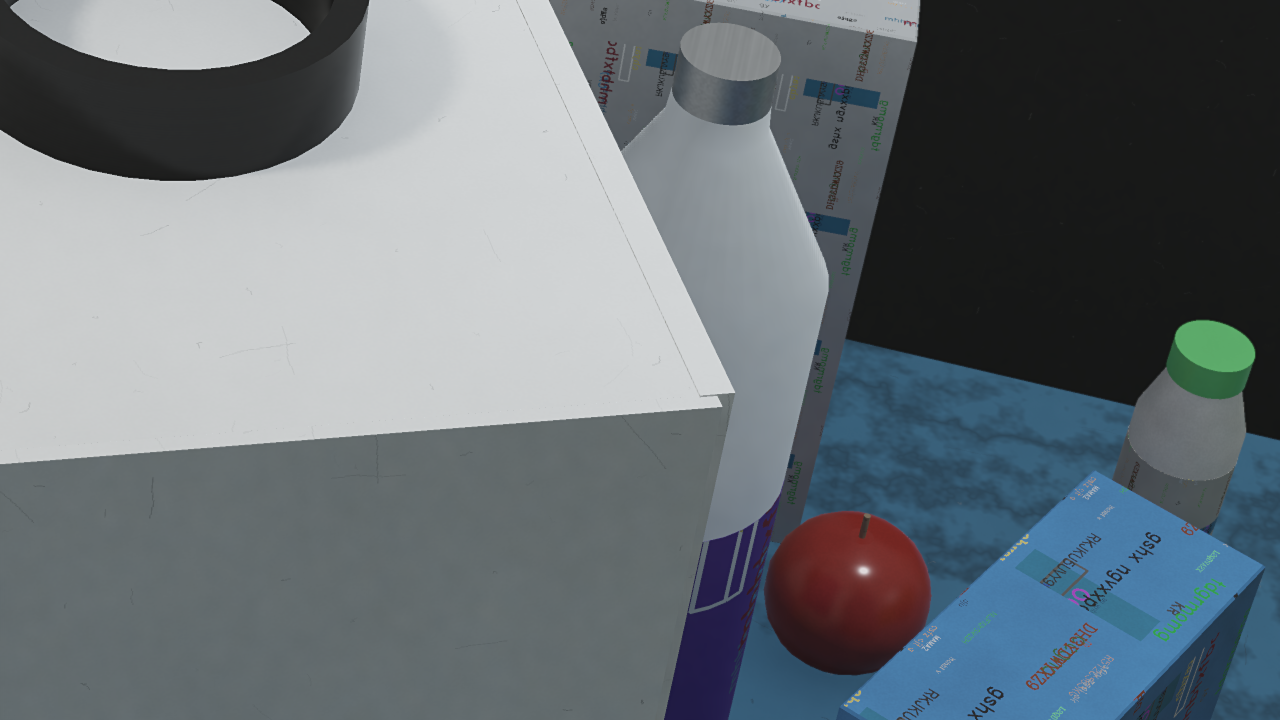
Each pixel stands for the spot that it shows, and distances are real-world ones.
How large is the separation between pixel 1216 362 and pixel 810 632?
0.179m

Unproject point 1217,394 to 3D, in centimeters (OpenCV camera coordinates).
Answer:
(21.1, 1.3, 124.0)

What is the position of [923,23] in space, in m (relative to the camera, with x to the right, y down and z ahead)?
(0.140, -0.166, 1.670)

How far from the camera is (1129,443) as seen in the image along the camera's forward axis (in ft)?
4.168

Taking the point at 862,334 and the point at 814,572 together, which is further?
the point at 862,334

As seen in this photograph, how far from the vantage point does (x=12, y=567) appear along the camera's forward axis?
67.2 centimetres

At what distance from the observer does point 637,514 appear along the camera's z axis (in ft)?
2.340

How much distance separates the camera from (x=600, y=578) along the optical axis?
72.2 cm

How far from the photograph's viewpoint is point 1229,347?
1245 millimetres

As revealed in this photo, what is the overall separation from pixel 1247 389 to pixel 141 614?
115.6 cm

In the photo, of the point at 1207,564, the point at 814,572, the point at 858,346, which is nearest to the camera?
the point at 1207,564

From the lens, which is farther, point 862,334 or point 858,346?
point 862,334

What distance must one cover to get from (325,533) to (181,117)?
98 mm

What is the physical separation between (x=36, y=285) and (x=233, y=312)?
4.1 cm

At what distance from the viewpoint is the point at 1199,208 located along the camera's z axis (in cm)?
170.6

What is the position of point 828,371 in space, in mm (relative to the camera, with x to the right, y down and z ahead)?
(69, 4, 1247)

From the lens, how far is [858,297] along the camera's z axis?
1777mm

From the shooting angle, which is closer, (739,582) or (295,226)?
(295,226)

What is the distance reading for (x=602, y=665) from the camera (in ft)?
2.429

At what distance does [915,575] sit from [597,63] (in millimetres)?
220

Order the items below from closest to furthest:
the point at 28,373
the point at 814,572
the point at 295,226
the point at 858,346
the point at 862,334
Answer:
the point at 28,373 → the point at 295,226 → the point at 814,572 → the point at 858,346 → the point at 862,334

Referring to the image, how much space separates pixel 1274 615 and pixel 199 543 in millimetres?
717

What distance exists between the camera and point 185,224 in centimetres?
72.0
